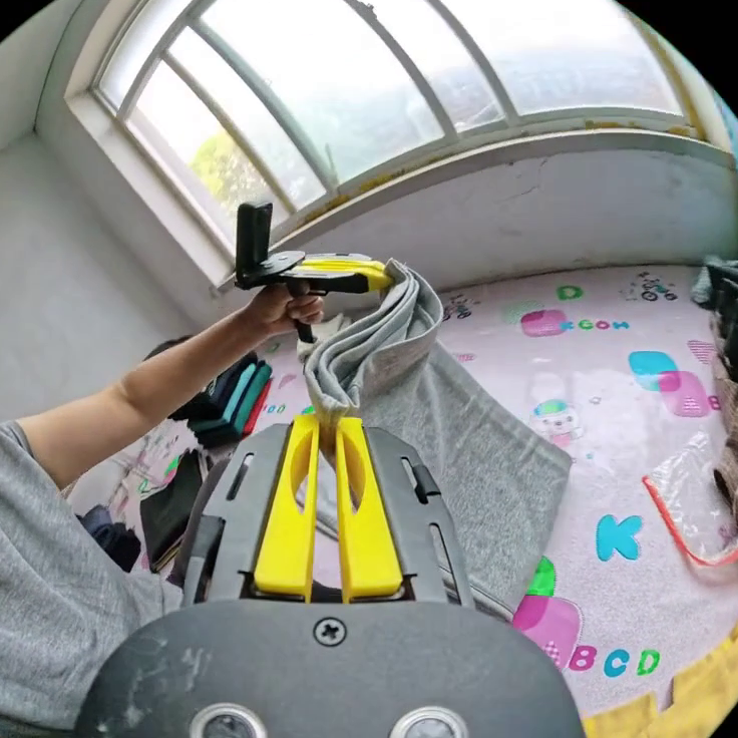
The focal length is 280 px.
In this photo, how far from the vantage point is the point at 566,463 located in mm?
312

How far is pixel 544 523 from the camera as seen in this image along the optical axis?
270mm

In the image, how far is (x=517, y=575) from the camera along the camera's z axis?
0.793 feet

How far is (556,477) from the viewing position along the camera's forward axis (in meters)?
0.304
